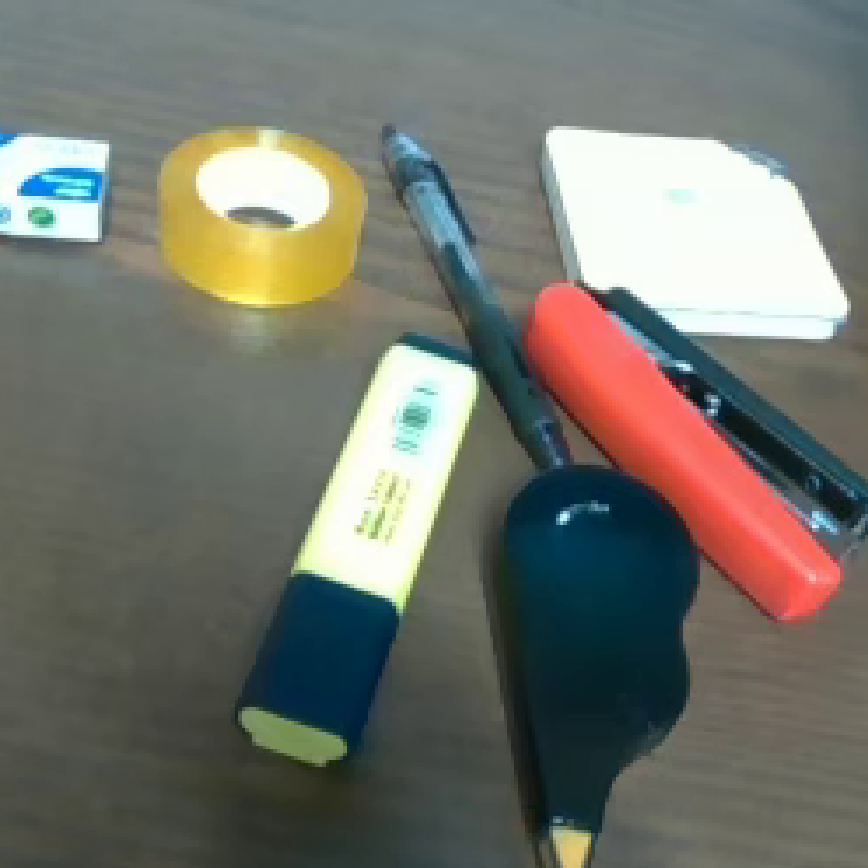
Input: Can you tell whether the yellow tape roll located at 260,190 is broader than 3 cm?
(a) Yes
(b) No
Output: (a)
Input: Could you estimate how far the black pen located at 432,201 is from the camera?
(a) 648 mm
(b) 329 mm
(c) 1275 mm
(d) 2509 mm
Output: (b)
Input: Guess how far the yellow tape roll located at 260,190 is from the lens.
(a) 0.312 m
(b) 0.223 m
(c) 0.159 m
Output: (a)
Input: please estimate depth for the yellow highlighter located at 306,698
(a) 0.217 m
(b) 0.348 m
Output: (a)
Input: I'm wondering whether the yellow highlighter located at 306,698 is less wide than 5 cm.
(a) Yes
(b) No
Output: (a)
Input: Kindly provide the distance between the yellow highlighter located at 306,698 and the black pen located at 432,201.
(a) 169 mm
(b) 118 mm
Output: (a)
